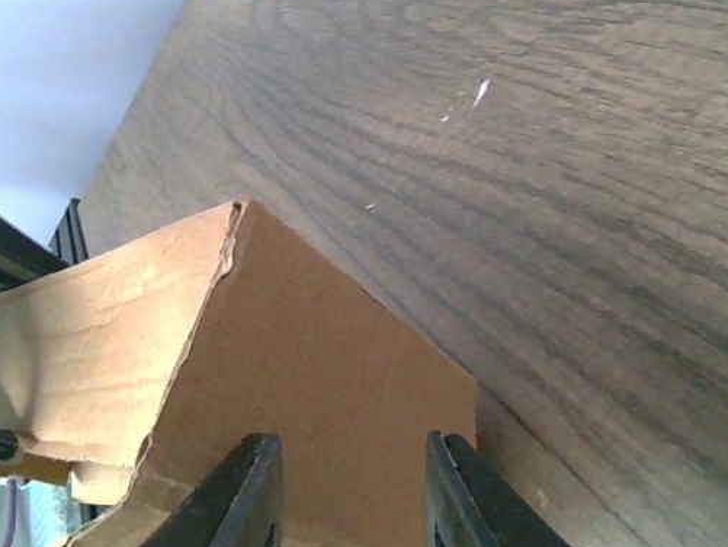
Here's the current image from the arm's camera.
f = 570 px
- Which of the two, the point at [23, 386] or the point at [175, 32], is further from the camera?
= point at [175, 32]
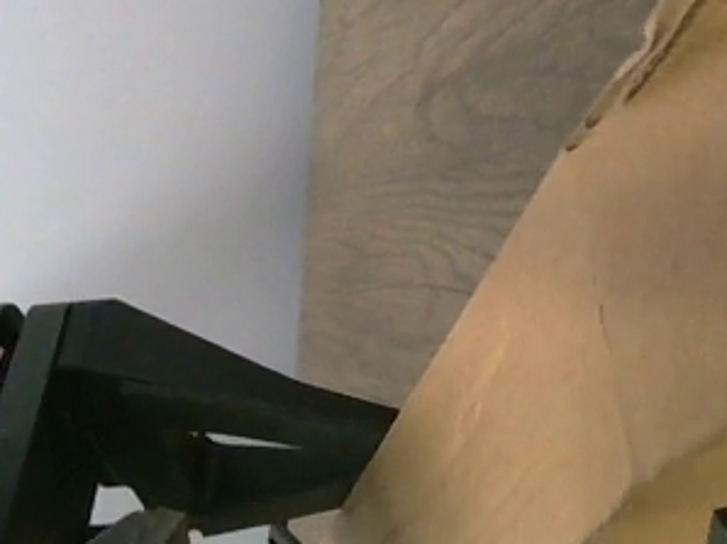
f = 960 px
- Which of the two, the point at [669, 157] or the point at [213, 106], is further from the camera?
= point at [213, 106]
